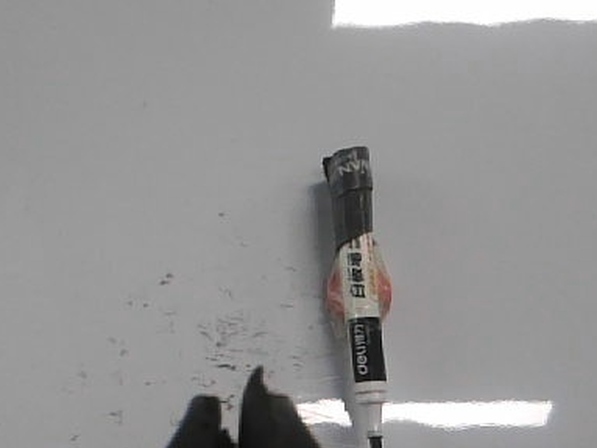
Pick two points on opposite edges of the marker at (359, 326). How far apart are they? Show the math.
Real size ≈ 12.9 cm
Edges: (354, 147), (363, 434)
Size in pixels = sqrt((363 - 354)^2 + (434 - 147)^2) = 287 px
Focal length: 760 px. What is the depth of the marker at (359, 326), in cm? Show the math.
Depth = focal length * real size / size in pixels = 760 * 12.9 / 287 = 34.2 cm
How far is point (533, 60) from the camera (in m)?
0.391
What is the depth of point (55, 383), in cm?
35.3
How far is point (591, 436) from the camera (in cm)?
34.5
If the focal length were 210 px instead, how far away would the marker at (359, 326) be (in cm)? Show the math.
Depth = focal length * real size / size in pixels = 210 * 12.9 / 287 = 9.4 cm
